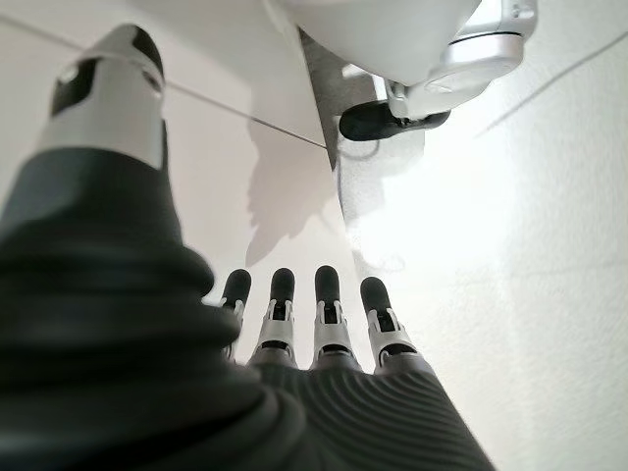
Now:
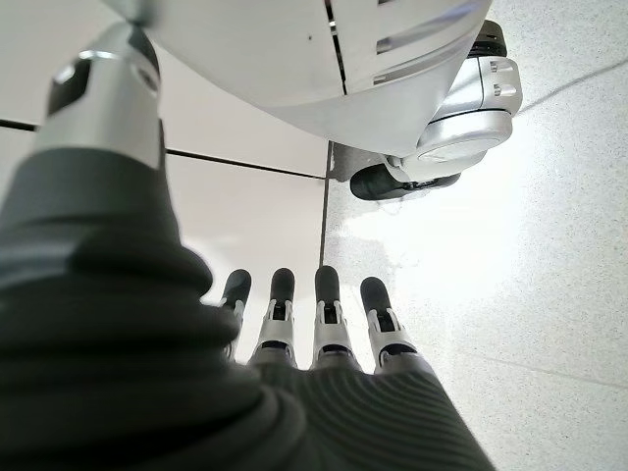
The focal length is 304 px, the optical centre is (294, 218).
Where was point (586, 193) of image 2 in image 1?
[579, 79]
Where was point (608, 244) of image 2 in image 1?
[617, 120]
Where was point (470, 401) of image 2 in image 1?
[541, 323]
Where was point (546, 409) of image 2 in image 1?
[615, 302]
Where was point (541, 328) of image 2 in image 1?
[583, 223]
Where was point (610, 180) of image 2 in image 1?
[596, 59]
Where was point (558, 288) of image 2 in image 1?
[586, 179]
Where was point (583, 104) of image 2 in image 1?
out of view
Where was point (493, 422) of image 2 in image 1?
[569, 335]
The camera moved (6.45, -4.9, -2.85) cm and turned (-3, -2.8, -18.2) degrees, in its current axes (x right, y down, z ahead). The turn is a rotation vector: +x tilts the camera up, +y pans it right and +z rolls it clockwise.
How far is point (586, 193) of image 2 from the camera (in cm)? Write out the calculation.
Match in image 1: (579, 79)
Lens distortion: too large to triangulate
Depth by eye ~ 48.5 cm
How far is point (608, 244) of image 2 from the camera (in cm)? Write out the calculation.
Match in image 1: (617, 120)
Lens distortion: too large to triangulate
Depth by eye ~ 48.2 cm
